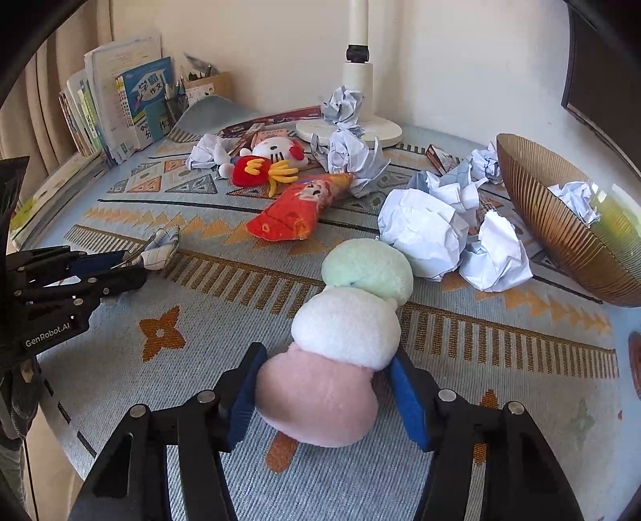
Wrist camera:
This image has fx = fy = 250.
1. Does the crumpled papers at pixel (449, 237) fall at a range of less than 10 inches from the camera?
yes
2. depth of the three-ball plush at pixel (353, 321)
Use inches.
4 inches
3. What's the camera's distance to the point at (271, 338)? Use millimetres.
132 millimetres
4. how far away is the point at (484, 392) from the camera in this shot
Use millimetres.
107 millimetres
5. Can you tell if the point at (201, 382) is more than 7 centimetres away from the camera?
yes
